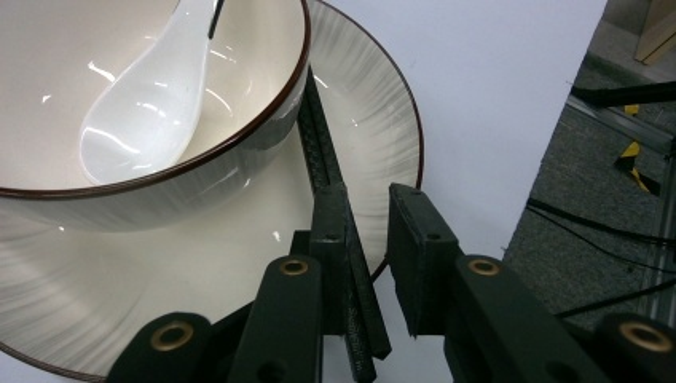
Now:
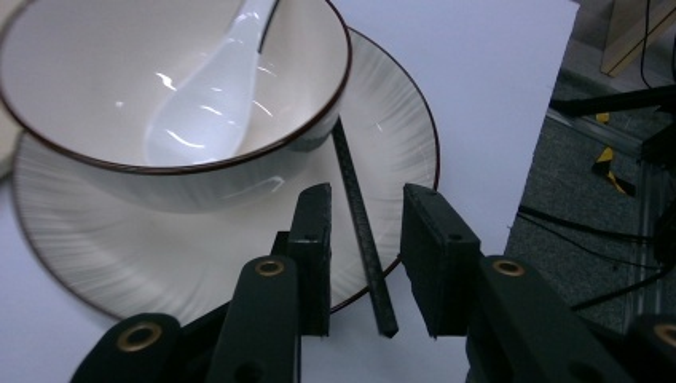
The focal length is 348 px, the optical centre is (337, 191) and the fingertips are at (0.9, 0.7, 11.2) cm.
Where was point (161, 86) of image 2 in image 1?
[99, 76]
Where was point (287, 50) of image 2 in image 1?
[246, 27]
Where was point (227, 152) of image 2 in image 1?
[173, 154]
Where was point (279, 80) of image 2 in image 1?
[239, 66]
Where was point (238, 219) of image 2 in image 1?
[190, 230]
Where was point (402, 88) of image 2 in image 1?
[390, 80]
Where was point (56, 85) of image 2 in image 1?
out of view
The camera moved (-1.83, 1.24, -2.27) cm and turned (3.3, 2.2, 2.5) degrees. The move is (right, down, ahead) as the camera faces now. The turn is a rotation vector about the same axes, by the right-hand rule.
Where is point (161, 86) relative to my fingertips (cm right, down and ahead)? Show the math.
Match in image 1: (99, 76)
Lens distortion: small
Without the rotation = (99, 76) rotated by (-3.3, -2.2, -2.5) degrees = (79, 106)
Parallax in x = 79 - 161 = -82 px
Pixels from centre = 79 - 337 = -258 px
Depth = (focal length × move right - pixels from centre × move ahead) / parallax = (348 × (-1.83) - (-258) × (-2.27)) / (-82) = (-636.84 - 585.66) / (-82) = -1222.5 / (-82) = 14.9 cm
Right of the camera = (x - centre x) × depth / focal length = (161 - 337) × 14.9 / 348 = -7.5 cm
Down from the camera = (y - centre y) × depth / focal length = (86 - 191) × 14.9 / 348 = -4.5 cm
From the fingertips = (right, down, depth) - fingertips = (-7.5, -4.5, 14.9) - (0.9, 0.7, 11.2) = (-8.4, -5.2, 3.7) cm
Between the fingers? no
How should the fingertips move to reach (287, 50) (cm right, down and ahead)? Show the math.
Match in image 1: (246, 27)
Lens distortion: small
Without the rotation = (246, 27) rotated by (-3.3, -2.2, -2.5) degrees = (227, 54)
Parallax in x = 227 - 287 = -60 px
Pixels from centre = 227 - 337 = -110 px
Depth = (focal length × move right - pixels from centre × move ahead) / parallax = (348 × (-1.83) - (-110) × (-2.27)) / (-60) = (-636.84 - 249.7) / (-60) = -886.54 / (-60) = 14.8 cm
Right of the camera = (x - centre x) × depth / focal length = (287 - 337) × 14.8 / 348 = -2.1 cm
Down from the camera = (y - centre y) × depth / focal length = (50 - 191) × 14.8 / 348 = -6.0 cm
From the fingertips = (right, down, depth) - fingertips = (-2.1, -6.0, 14.8) - (0.9, 0.7, 11.2) = (-3.0, -6.7, 3.6) cm
Between the fingers? no
